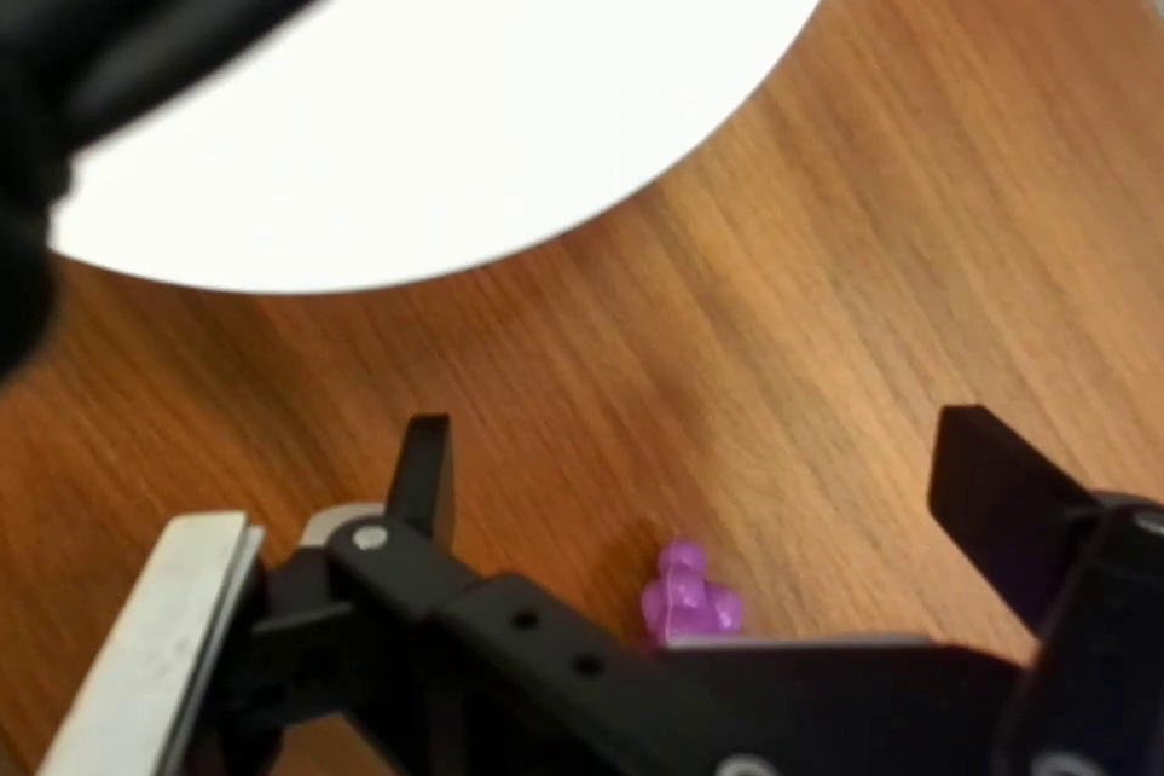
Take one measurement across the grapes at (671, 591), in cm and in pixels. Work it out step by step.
Real span ≈ 1.9 cm
Opposite edges: (642, 595), (725, 586)
Span in pixels = √((725 - 642)² + (595 - 586)²) = 83 px
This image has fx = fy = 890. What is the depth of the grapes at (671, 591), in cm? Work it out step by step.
Distance = focal length · real span / span in pixels = 890 · 1.9 / 83 = 20.4 cm
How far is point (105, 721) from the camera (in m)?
0.083
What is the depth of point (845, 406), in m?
0.225
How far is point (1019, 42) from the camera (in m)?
0.233
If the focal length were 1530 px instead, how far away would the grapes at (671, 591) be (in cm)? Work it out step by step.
Distance = focal length · real span / span in pixels = 1530 · 1.9 / 83 = 35.0 cm
